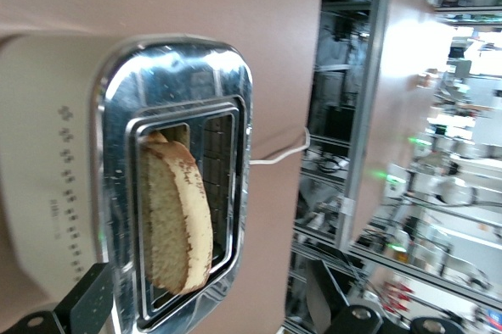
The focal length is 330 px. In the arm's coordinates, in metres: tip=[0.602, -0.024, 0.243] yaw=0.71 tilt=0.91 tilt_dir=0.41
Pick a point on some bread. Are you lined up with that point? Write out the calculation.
Bread: at (175, 222)
Going straight down, the gripper lands at: (131, 222)
Offset right in the picture ~ 0.019 m
Offset up in the picture ~ -0.003 m
Picture right, in the arm's axes = (cos(yaw), sin(yaw)) = (cos(0.71), sin(0.71)) = (0.758, 0.652)
Picture up, in the arm's axes = (-sin(yaw), cos(yaw)) = (-0.652, 0.758)
Move = offset right * picture right + offset up * picture up = 0.019 * (0.758, 0.652) + (-0.003) * (-0.652, 0.758) = (0.016, 0.010) m
New position = tip + move = (0.602, -0.024) + (0.016, 0.010) = (0.618, -0.014) m
Length of the move = sqrt(0.016**2 + 0.010**2) = 0.019 m
Lined up (within 0.02 m)? 0.019 < 0.02, so yes
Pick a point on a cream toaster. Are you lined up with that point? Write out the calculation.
Cream toaster: at (44, 163)
Going straight down, the gripper lands at: (131, 222)
Offset right in the picture ~ -0.019 m
Offset up in the picture ~ 0.029 m
Picture right, in the arm's axes = (cos(yaw), sin(yaw)) = (cos(0.71), sin(0.71)) = (0.758, 0.652)
Picture up, in the arm's axes = (-sin(yaw), cos(yaw)) = (-0.652, 0.758)
Move = offset right * picture right + offset up * picture up = -0.019 * (0.758, 0.652) + 0.029 * (-0.652, 0.758) = (-0.033, 0.010) m
New position = tip + move = (0.602, -0.024) + (-0.033, 0.010) = (0.569, -0.014) m
Length of the move = sqrt((-0.033)**2 + 0.010**2) = 0.034 m
Lined up (within 0.02 m)? 0.034 >= 0.02, so no
